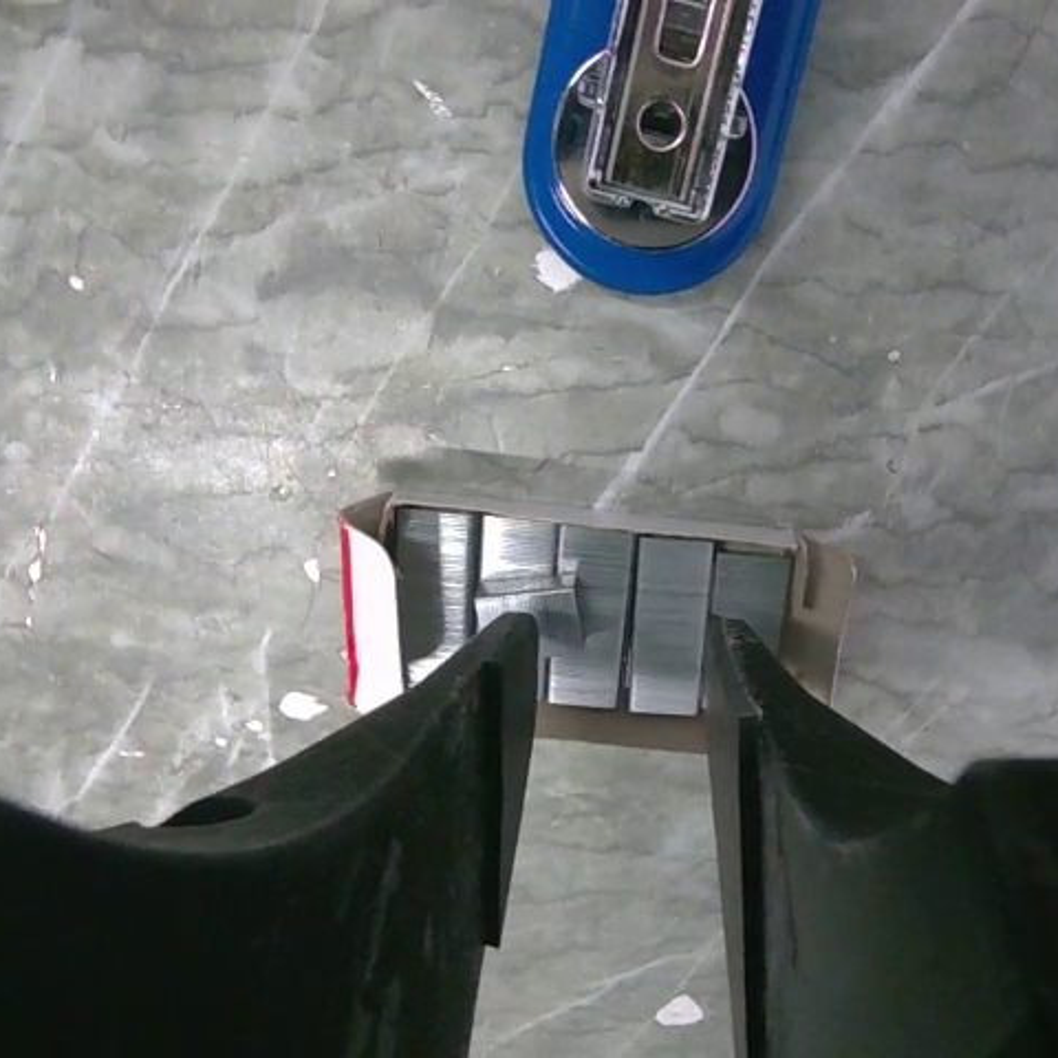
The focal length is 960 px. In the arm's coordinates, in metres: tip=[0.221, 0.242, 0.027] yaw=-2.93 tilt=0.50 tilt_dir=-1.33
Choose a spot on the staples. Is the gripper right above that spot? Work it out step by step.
Staples: pixel (668, 618)
Where the gripper would land: (624, 602)
Error right in the image ≈ 0.008 m
Error up in the image ≈ -0.003 m
Image right, in the arm's axes = (cos(yaw), sin(yaw)) = (cos(-2.93), sin(-2.93)) = (-0.978, -0.210)
Image up, in the arm's axes = (-sin(yaw), cos(yaw)) = (0.210, -0.978)
Move = error right × image right + error up × image up = 0.008 × (-0.978, -0.210) + (-0.003) × (0.210, -0.978) = (-0.008, 0.001) m
Target = tip + move = (0.221, 0.242) + (-0.008, 0.001) = (0.213, 0.243) m
Distance to move = √((-0.008)² + 0.001²) = 0.008 m
Lined up (within 0.02 m)? 0.008 < 0.02, so yes
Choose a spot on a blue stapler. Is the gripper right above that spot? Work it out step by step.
Blue stapler: pixel (668, 133)
Where the gripper would land: (624, 602)
Error right in the image ≈ 0.007 m
Error up in the image ≈ 0.074 m
Image right, in the arm's axes = (cos(yaw), sin(yaw)) = (cos(-2.93), sin(-2.93)) = (-0.978, -0.210)
Image up, in the arm's axes = (-sin(yaw), cos(yaw)) = (0.210, -0.978)
Move = error right × image right + error up × image up = 0.007 × (-0.978, -0.210) + 0.074 × (0.210, -0.978) = (0.009, -0.074) m
Target = tip + move = (0.221, 0.242) + (0.009, -0.074) = (0.230, 0.168) m
Distance to move = √(0.009² + (-0.074)²) = 0.075 m
Lined up (within 0.02 m)? 0.075 ≥ 0.02, so no
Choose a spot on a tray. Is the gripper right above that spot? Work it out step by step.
Tray: pixel (825, 600)
Where the gripper would land: (624, 602)
Error right in the image ≈ 0.034 m
Error up in the image ≈ 0.001 m
Image right, in the arm's axes = (cos(yaw), sin(yaw)) = (cos(-2.93), sin(-2.93)) = (-0.978, -0.210)
Image up, in the arm's axes = (-sin(yaw), cos(yaw)) = (0.210, -0.978)
Move = error right × image right + error up × image up = 0.034 × (-0.978, -0.210) + 0.001 × (0.210, -0.978) = (-0.033, -0.008) m
Target = tip + move = (0.221, 0.242) + (-0.033, -0.008) = (0.188, 0.234) m
Distance to move = √((-0.033)² + (-0.008)²) = 0.034 m
Lined up (within 0.02 m)? 0.034 ≥ 0.02, so no
